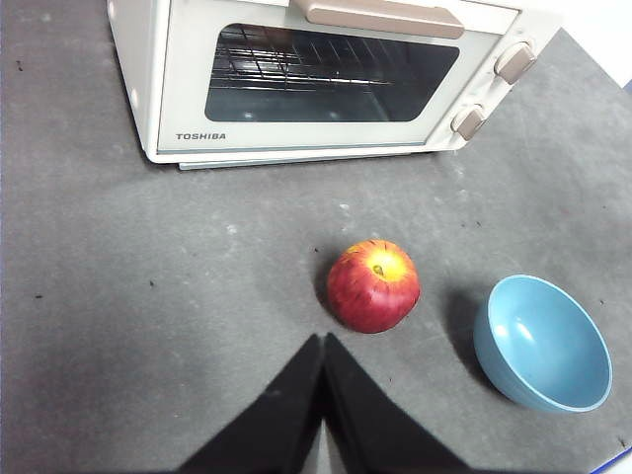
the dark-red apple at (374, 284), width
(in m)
It measures about 0.077 metres.

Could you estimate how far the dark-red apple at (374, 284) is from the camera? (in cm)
It's 33.9 centimetres away.

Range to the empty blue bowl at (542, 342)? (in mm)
426 millimetres or so.

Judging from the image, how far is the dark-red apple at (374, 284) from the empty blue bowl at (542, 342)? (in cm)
It comes to 20.0 centimetres.

